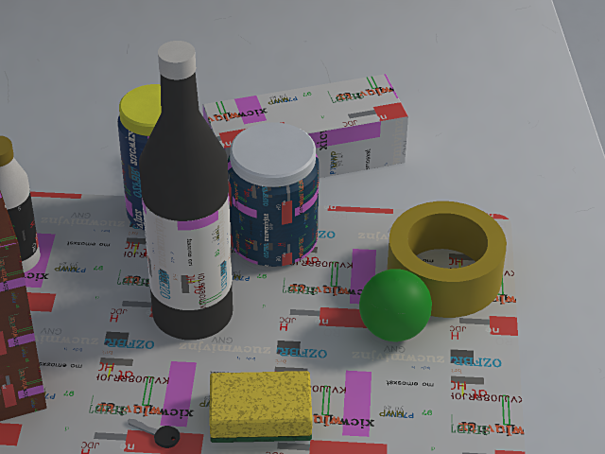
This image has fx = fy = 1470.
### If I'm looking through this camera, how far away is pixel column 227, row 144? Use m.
1.47

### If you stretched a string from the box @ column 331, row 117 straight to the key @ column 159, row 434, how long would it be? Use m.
0.40

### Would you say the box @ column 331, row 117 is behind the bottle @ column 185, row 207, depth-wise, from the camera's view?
Yes.

